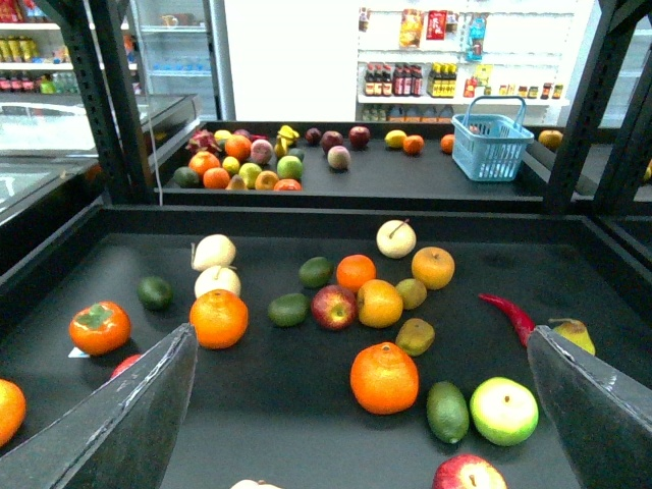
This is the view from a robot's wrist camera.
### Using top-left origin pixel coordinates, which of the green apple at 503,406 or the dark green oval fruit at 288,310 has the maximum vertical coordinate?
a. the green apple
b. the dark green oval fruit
a

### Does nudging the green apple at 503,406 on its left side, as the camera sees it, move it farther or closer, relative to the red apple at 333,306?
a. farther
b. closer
a

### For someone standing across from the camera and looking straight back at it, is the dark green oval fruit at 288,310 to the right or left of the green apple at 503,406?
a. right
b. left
a

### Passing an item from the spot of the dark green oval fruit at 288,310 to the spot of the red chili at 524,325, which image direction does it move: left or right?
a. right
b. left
a

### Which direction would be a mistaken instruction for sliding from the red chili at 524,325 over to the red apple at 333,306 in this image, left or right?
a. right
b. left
a

